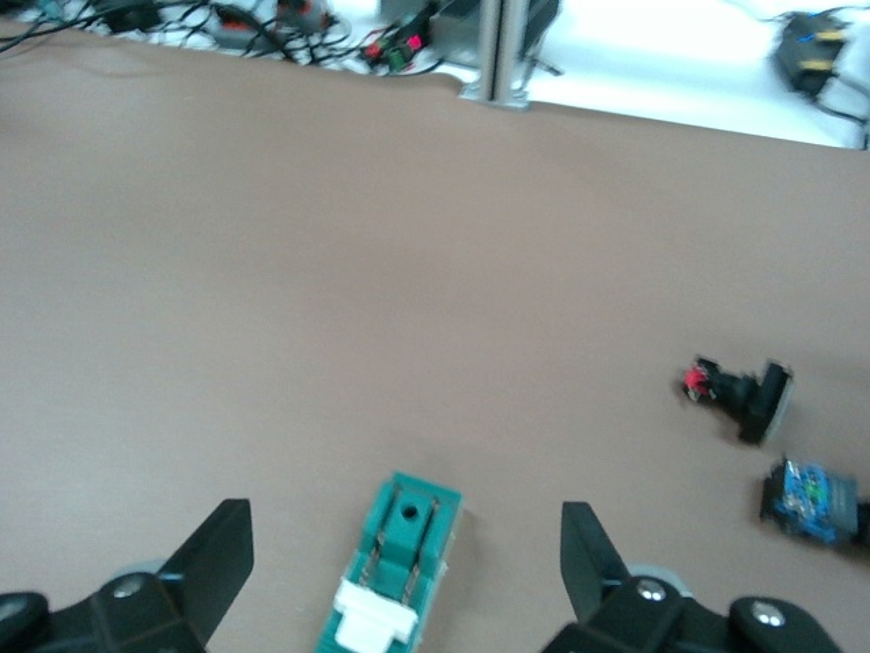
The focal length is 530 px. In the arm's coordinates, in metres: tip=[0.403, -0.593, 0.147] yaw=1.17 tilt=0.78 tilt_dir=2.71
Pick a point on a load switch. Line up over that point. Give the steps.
Load switch: pixel (394, 566)
Where the gripper would land: (412, 611)
Error right in the image ≈ -0.009 m
Error up in the image ≈ 0.022 m
Image right, in the arm's axes = (cos(yaw), sin(yaw)) = (cos(1.17), sin(1.17)) = (0.390, 0.921)
Image up, in the arm's axes = (-sin(yaw), cos(yaw)) = (-0.921, 0.390)
Move = error right × image right + error up × image up = -0.009 × (0.390, 0.921) + 0.022 × (-0.921, 0.390) = (-0.024, 0.000) m
Goal = tip + move = (0.403, -0.593) + (-0.024, 0.000) = (0.379, -0.593) m
Length of the move = √((-0.024)² + 0.000²) = 0.024 m
Already lined up (within 0.02 m)? 0.024 ≥ 0.02, so no
